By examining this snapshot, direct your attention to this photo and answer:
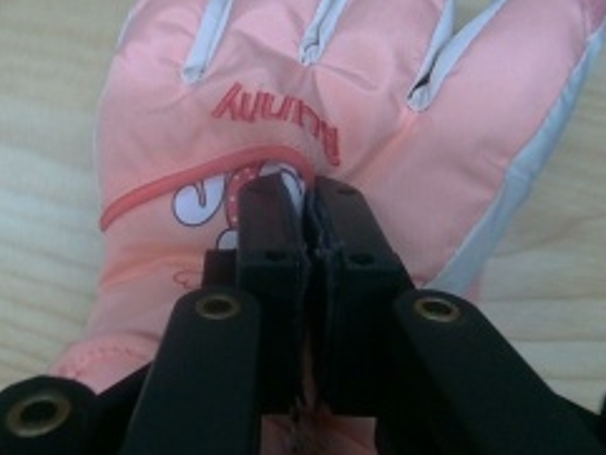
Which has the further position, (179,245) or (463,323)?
(179,245)

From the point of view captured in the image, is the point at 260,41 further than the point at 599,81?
No

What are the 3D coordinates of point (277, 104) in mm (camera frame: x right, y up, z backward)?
(-6, 30, -130)

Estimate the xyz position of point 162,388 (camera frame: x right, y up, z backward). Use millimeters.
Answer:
(-15, -17, -58)

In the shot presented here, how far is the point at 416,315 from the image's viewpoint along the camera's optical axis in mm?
73

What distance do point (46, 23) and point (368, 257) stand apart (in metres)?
0.152

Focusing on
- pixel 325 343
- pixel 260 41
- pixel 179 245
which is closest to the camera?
pixel 325 343

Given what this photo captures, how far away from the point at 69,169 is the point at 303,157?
0.074m

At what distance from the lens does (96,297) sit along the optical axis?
13.1cm

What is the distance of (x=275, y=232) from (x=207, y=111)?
55 millimetres

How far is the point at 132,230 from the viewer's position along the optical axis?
4.95 inches

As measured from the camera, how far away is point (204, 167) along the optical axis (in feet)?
0.413

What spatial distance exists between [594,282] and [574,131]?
0.166 ft

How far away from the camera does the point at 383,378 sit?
0.264 ft

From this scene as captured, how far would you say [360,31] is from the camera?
142 millimetres

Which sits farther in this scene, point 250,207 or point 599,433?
point 250,207

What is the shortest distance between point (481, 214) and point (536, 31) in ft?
0.162

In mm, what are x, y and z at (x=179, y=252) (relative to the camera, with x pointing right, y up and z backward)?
(-28, -6, -121)

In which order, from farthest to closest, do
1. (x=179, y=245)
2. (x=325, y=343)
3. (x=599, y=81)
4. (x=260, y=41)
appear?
(x=599, y=81), (x=260, y=41), (x=179, y=245), (x=325, y=343)

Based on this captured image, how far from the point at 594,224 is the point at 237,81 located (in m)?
0.112

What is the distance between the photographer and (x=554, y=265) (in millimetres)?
162

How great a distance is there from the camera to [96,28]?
0.574 ft

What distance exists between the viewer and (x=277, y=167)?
124 mm
